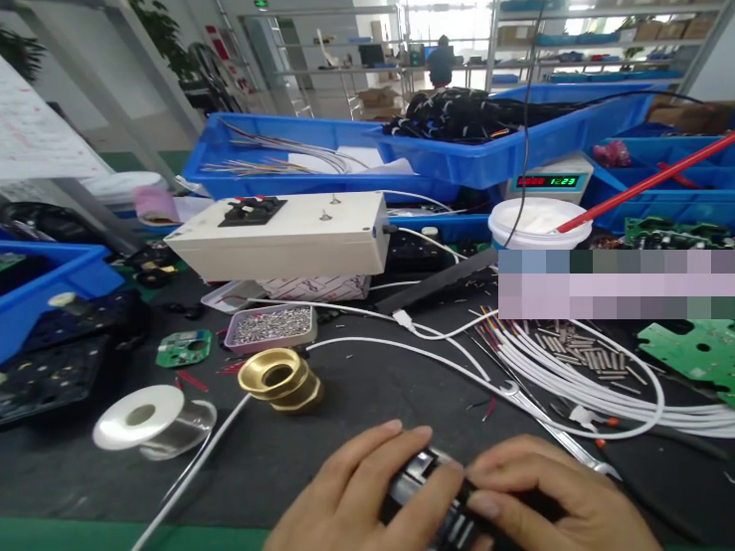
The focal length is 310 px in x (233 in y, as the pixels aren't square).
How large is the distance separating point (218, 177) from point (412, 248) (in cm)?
30.4

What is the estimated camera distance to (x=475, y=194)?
1.796ft

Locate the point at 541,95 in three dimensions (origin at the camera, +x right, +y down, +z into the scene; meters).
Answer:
(0.372, -0.516, 0.593)

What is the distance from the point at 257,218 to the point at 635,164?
71.2cm

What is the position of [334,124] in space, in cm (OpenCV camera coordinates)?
(-6.3, -41.5, 65.5)

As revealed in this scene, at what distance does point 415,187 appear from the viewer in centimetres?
53.7

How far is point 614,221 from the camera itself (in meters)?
0.404

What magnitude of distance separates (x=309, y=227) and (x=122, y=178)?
0.537 metres

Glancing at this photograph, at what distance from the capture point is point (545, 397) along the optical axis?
26.9 centimetres

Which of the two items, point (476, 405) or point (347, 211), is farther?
point (347, 211)

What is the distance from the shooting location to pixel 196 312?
0.459m

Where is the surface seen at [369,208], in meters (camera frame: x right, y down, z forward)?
(0.004, -0.095, 0.334)

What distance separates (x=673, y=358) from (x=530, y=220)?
0.272 m

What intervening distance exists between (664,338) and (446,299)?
244mm

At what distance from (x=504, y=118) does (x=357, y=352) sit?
19.44 inches

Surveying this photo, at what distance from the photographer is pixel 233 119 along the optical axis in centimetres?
63.7

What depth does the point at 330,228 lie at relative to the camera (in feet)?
1.012

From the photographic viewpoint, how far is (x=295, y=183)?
49.8cm

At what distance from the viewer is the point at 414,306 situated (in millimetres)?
401
